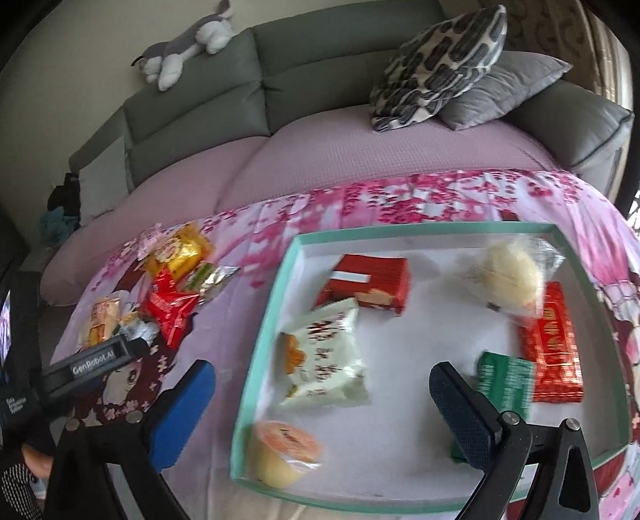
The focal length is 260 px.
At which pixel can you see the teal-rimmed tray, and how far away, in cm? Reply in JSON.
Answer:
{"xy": [270, 326], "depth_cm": 20.3}

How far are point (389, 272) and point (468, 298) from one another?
0.075 m

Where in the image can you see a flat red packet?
(555, 347)

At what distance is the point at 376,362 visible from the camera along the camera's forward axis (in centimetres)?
17.9

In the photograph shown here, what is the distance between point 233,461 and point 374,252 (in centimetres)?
22.4

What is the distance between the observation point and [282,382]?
0.177 m

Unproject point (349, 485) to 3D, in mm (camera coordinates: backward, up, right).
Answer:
(-119, -145, 19)

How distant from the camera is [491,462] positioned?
46 millimetres

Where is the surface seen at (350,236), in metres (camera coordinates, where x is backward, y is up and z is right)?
(-0.258, 0.024, 0.031)

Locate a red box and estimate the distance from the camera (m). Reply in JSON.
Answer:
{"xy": [366, 284], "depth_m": 0.203}

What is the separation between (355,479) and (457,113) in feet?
1.944

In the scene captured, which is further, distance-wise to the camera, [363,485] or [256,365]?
[256,365]

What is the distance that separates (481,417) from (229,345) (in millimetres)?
220

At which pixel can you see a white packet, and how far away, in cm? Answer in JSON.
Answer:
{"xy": [324, 360], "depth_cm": 17.1}

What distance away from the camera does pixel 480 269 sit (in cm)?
17.4

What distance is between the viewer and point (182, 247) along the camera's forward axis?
31.0cm

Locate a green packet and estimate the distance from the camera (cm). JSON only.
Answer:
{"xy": [503, 385], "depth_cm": 11.4}

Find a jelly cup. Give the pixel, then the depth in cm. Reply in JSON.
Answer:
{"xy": [282, 452], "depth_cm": 11.1}

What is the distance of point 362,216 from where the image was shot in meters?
0.312

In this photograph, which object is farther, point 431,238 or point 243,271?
point 243,271

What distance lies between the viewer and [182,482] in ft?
0.435

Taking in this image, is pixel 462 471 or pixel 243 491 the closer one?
pixel 462 471

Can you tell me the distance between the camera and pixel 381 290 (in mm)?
196
